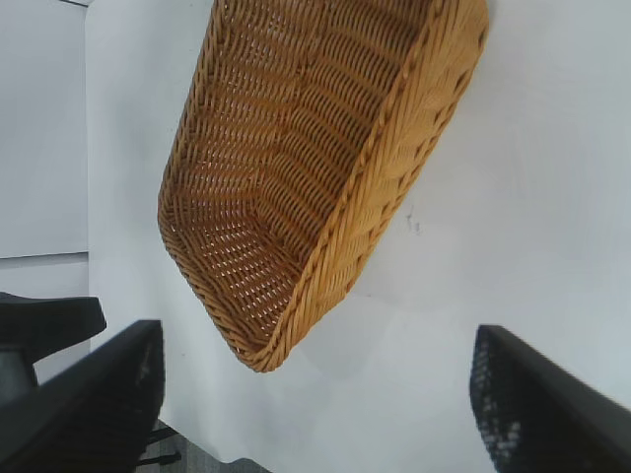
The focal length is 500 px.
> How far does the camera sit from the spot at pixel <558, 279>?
around 10.6 in
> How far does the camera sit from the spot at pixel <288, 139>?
around 16.0 in
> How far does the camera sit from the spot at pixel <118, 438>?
around 3.8 in
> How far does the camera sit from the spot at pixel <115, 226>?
around 25.3 in
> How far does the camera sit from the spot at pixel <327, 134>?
around 14.8 in
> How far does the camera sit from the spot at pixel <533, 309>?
around 10.9 in
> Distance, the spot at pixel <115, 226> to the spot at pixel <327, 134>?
around 15.0 in
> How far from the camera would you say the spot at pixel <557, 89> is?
around 10.5 in
